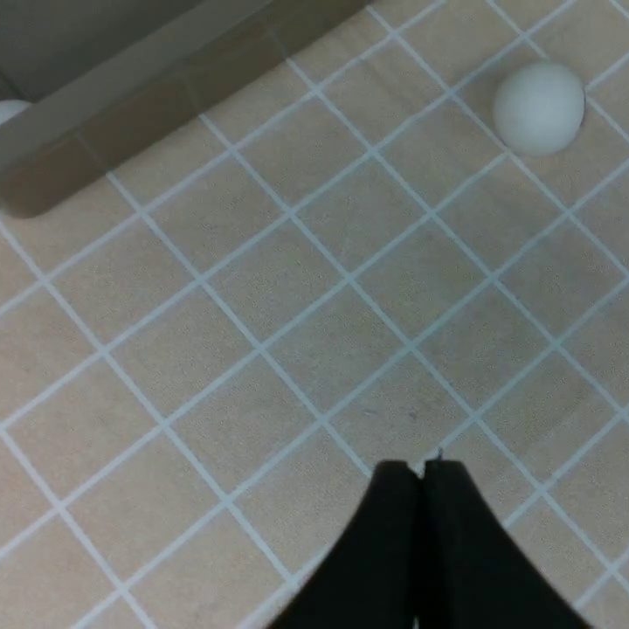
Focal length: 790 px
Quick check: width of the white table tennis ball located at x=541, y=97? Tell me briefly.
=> About 3.8 cm across.
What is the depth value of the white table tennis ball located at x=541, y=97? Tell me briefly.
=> Around 32.9 cm.
